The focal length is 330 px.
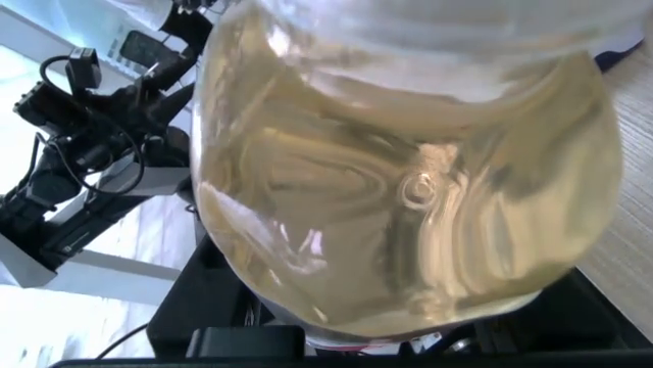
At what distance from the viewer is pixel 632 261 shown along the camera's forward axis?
311mm

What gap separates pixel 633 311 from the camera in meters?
0.30

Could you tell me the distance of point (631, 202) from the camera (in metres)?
0.33

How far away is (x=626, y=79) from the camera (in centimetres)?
37.1

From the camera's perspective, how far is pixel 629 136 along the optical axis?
0.35 meters

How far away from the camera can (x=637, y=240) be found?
0.31 meters

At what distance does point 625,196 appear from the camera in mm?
332
